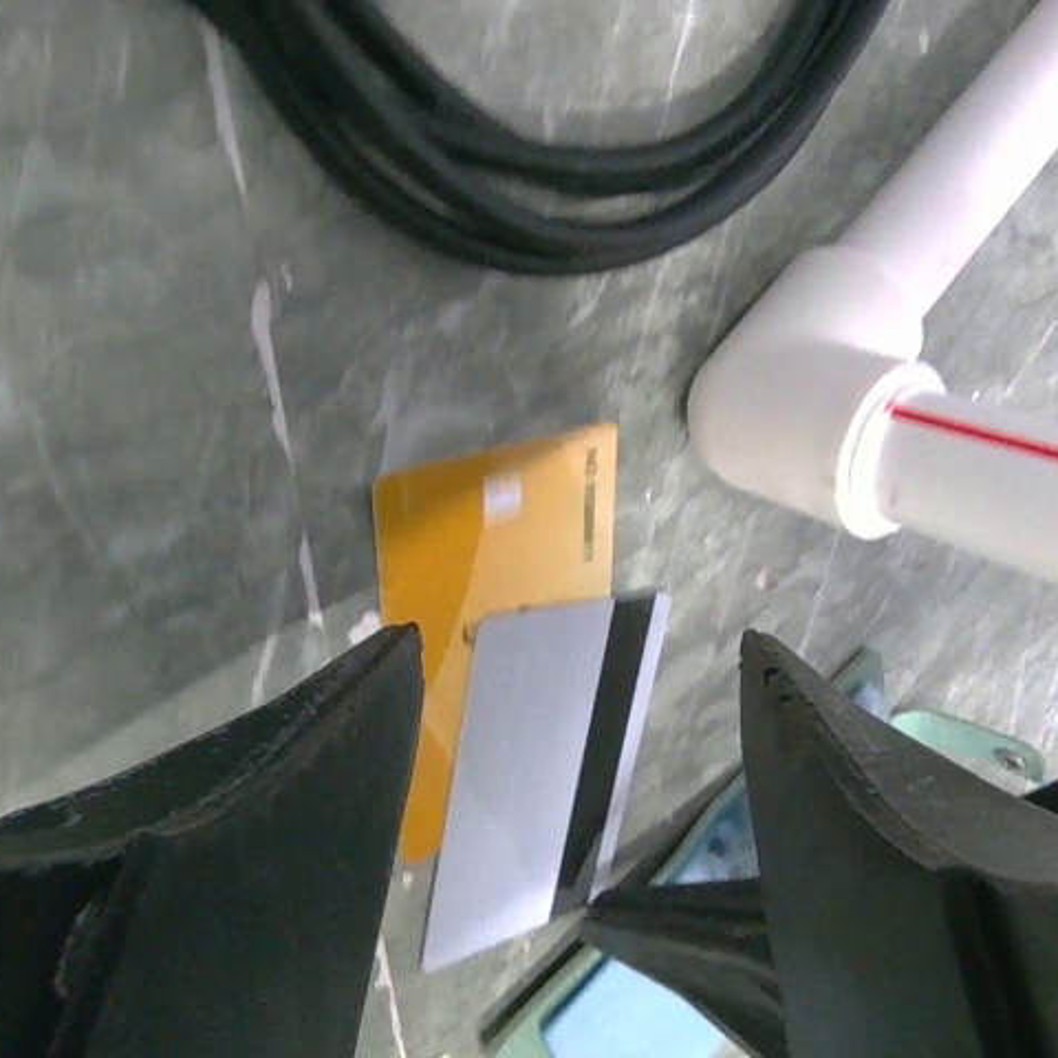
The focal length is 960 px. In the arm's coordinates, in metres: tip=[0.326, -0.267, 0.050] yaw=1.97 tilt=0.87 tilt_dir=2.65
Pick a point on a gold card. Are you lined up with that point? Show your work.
Gold card: at (492, 519)
Where the gripper would land if lowered vertically: (446, 572)
Error right in the picture ≈ 0.010 m
Error up in the picture ≈ 0.008 m
Picture right, in the arm's axes = (cos(yaw), sin(yaw)) = (cos(1.97), sin(1.97)) = (-0.389, 0.921)
Picture up, in the arm's axes = (-sin(yaw), cos(yaw)) = (-0.921, -0.389)
Move = error right × picture right + error up × picture up = 0.010 × (-0.389, 0.921) + 0.008 × (-0.921, -0.389) = (-0.011, 0.006) m
Target = tip + move = (0.326, -0.267) + (-0.011, 0.006) = (0.315, -0.261) m
Distance to move = √((-0.011)² + 0.006²) = 0.013 m
Lined up (within 0.02 m)? 0.013 < 0.02, so yes
